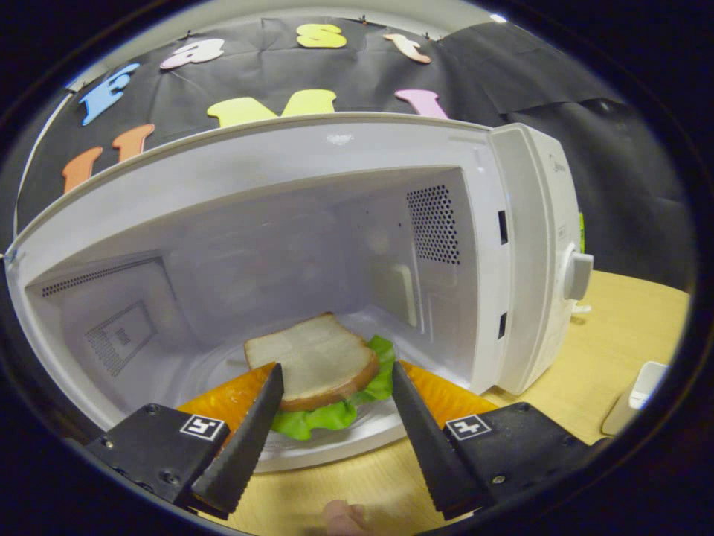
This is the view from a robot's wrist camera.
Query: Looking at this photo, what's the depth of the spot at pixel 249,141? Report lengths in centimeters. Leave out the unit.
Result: 8.1
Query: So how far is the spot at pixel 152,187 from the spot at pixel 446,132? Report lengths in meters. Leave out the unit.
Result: 0.161
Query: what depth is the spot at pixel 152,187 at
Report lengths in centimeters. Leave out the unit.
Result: 6.9
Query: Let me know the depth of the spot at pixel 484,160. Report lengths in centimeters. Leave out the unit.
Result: 13.1
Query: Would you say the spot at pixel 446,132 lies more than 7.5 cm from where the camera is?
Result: Yes
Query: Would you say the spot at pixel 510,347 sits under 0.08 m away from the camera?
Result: No
